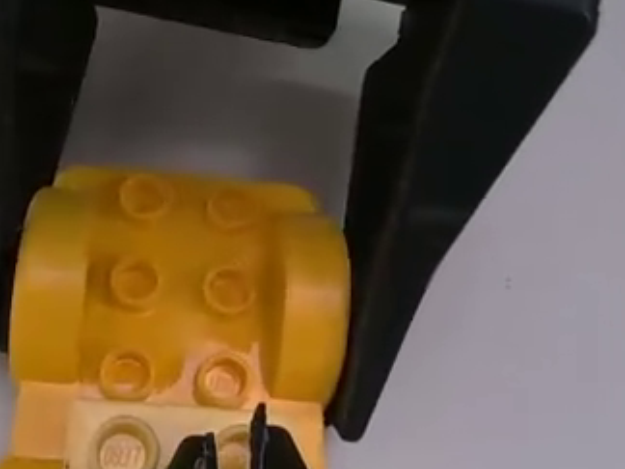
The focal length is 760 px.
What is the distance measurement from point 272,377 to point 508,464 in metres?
0.066

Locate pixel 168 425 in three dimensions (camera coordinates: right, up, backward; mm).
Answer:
(-20, -27, -105)

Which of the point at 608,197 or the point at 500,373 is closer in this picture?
the point at 500,373

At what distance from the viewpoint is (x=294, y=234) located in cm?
11.5

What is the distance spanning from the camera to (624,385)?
16.9 centimetres

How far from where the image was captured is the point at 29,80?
11.0 centimetres

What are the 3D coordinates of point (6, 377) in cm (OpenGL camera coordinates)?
(-5.7, -2.7, -13.6)

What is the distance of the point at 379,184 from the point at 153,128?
6.1 centimetres

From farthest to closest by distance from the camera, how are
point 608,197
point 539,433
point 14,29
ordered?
point 608,197, point 539,433, point 14,29

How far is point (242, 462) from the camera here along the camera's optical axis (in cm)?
10.4

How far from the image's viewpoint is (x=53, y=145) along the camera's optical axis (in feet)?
0.429

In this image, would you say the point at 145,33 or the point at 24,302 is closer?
the point at 24,302

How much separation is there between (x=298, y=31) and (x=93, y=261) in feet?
0.205

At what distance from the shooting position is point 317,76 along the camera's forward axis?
0.592 feet

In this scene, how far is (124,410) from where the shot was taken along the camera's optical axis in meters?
0.105

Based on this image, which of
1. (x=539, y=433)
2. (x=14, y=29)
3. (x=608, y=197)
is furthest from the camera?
(x=608, y=197)

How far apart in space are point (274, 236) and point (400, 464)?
0.059 meters

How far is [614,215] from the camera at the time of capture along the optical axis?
0.610ft

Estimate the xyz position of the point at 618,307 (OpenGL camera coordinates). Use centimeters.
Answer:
(6.6, -1.6, -17.6)

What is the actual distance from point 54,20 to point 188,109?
0.054 metres

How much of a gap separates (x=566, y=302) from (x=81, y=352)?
110 millimetres

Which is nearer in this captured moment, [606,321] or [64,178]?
[64,178]

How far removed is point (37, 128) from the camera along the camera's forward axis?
4.72 inches
